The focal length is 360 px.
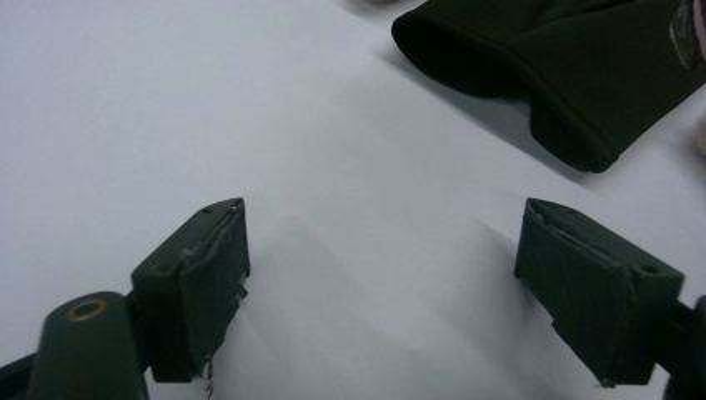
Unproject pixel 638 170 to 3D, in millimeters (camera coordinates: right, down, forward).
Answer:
(97, -10, 122)

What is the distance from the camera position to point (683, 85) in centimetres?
12.9

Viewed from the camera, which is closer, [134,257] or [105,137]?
[134,257]

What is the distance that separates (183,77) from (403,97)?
8.8cm

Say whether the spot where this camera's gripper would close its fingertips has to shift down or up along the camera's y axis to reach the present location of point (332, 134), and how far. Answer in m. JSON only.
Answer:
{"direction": "up", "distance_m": 0.030}

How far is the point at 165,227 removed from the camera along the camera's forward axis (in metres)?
0.115

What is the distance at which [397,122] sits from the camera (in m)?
0.133

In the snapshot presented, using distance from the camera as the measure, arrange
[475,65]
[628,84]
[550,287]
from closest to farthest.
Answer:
[550,287], [628,84], [475,65]

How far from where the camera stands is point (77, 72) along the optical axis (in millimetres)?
146

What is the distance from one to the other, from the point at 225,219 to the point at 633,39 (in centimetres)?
15.0

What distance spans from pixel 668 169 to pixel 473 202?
0.228 ft

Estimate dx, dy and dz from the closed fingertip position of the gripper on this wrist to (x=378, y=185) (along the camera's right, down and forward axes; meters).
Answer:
(0.000, -0.011, 0.009)

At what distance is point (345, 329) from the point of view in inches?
3.94

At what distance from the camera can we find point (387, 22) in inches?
6.30

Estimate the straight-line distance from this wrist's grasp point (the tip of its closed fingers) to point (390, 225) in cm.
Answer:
0.4

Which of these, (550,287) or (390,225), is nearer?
(550,287)

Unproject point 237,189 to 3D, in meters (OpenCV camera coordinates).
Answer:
(-0.039, -0.003, 0.121)

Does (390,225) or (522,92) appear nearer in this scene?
(390,225)

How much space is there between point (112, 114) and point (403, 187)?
0.369ft

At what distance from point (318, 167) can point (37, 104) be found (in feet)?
0.371

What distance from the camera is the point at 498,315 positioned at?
0.101 m

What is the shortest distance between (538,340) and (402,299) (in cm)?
3.8

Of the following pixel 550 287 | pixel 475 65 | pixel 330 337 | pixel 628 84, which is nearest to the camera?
pixel 550 287

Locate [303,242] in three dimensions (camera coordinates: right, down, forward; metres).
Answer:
(-0.015, 0.013, 0.112)

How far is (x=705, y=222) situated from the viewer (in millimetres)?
114

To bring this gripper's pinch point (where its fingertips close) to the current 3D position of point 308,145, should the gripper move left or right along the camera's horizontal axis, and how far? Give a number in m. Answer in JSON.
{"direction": "left", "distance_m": 0.024}

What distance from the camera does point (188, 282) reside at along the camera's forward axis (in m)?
0.061
